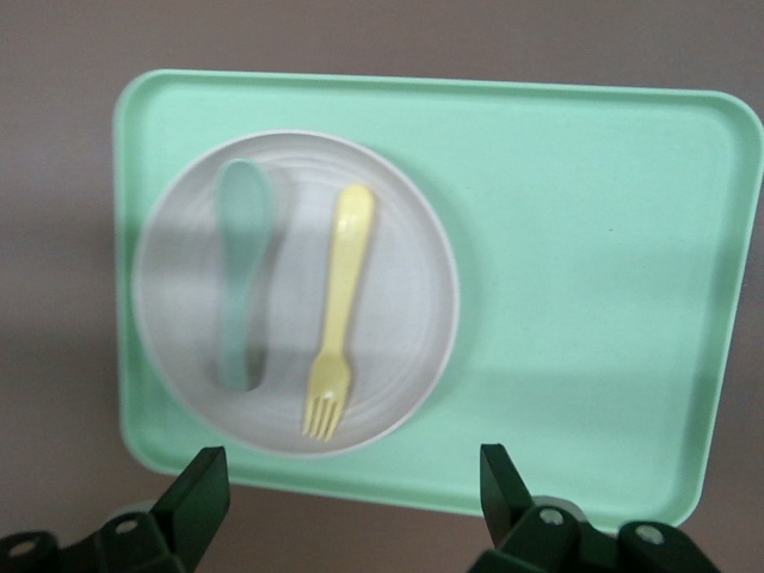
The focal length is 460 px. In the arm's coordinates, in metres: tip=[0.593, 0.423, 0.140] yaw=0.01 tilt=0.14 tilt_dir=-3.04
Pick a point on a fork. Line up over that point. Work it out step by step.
Fork: pixel (353, 211)
Going straight down, the gripper lands at: (395, 355)
Gap right in the picture ≈ -0.024 m
Gap up in the picture ≈ 0.091 m
Picture right, in the arm's axes = (cos(yaw), sin(yaw)) = (cos(0.01), sin(0.01)) = (1.000, 0.010)
Picture up, in the arm's axes = (-sin(yaw), cos(yaw)) = (-0.010, 1.000)
Move = gap right × picture right + gap up × picture up = -0.024 × (1.000, 0.010) + 0.091 × (-0.010, 1.000) = (-0.025, 0.091) m
Goal = tip + move = (0.593, 0.423) + (-0.025, 0.091) = (0.568, 0.514) m
Distance to move = √((-0.025)² + 0.091²) = 0.094 m
Lined up to begin with (within 0.02 m)? 0.094 ≥ 0.02, so no
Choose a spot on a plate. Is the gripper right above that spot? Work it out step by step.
Plate: pixel (404, 319)
Going straight down, the gripper lands at: (395, 355)
Gap right in the picture ≈ 0.005 m
Gap up in the picture ≈ 0.024 m
Picture right, in the arm's axes = (cos(yaw), sin(yaw)) = (cos(0.01), sin(0.01)) = (1.000, 0.010)
Picture up, in the arm's axes = (-sin(yaw), cos(yaw)) = (-0.010, 1.000)
Move = gap right × picture right + gap up × picture up = 0.005 × (1.000, 0.010) + 0.024 × (-0.010, 1.000) = (0.005, 0.024) m
Goal = tip + move = (0.593, 0.423) + (0.005, 0.024) = (0.598, 0.447) m
Distance to move = √(0.005² + 0.024²) = 0.025 m
Lined up (within 0.02 m)? 0.025 ≥ 0.02, so no
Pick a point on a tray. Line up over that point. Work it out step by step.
Tray: pixel (595, 208)
Going straight down, the gripper lands at: (395, 355)
Gap right in the picture ≈ 0.117 m
Gap up in the picture ≈ 0.092 m
Picture right, in the arm's axes = (cos(yaw), sin(yaw)) = (cos(0.01), sin(0.01)) = (1.000, 0.010)
Picture up, in the arm's axes = (-sin(yaw), cos(yaw)) = (-0.010, 1.000)
Move = gap right × picture right + gap up × picture up = 0.117 × (1.000, 0.010) + 0.092 × (-0.010, 1.000) = (0.116, 0.093) m
Goal = tip + move = (0.593, 0.423) + (0.116, 0.093) = (0.709, 0.516) m
Distance to move = √(0.116² + 0.093²) = 0.149 m
Lined up to begin with (within 0.02 m)? 0.149 ≥ 0.02, so no
